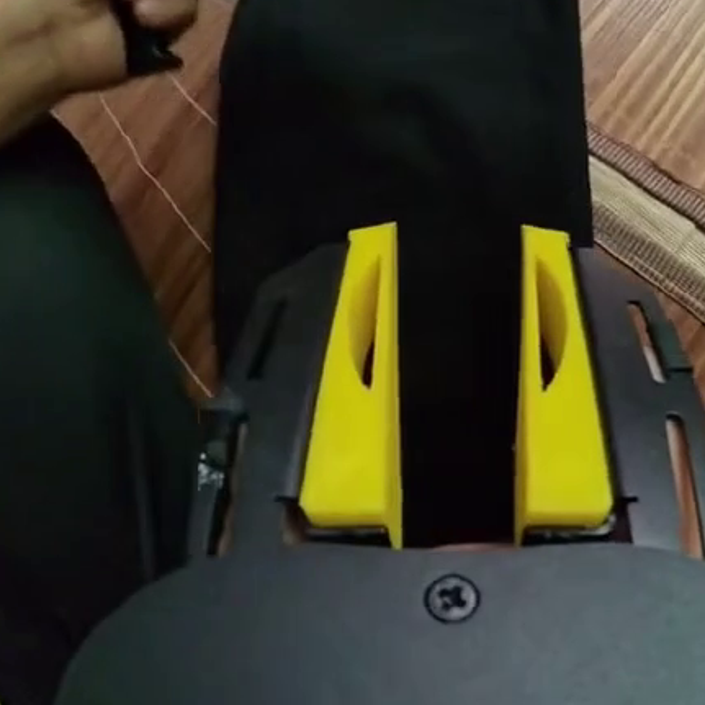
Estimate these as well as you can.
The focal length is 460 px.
Estimate how far from the lens pixel (388, 208) is. Answer in meters. 0.238 m
Is pixel (494, 149) in excess of 0.3 m from the lens? (Y/N) N
I'd like the distance from the camera to pixel (128, 221). Answer in meters. 0.339 m
Depth reading at pixel (537, 581), in meters? 0.051 m
How much distance separates the camera from pixel (570, 62), in meters? 0.200 m
I'm trying to figure out how much farther back pixel (270, 190) is than pixel (686, 121). Any idea, in meters? 0.100 m
